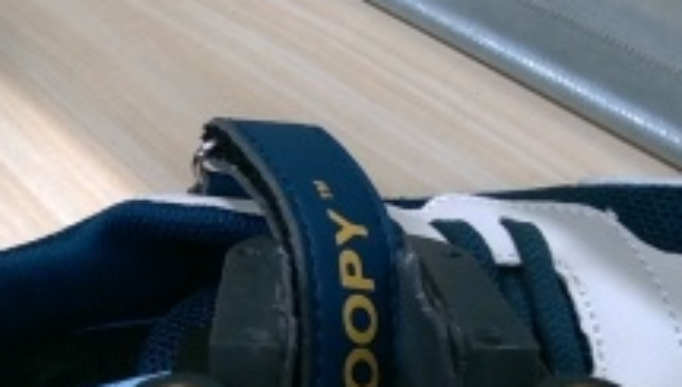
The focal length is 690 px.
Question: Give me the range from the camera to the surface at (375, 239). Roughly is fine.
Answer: 10 cm

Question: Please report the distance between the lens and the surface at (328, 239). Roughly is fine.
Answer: 9 cm

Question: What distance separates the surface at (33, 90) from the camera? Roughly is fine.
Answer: 26 cm

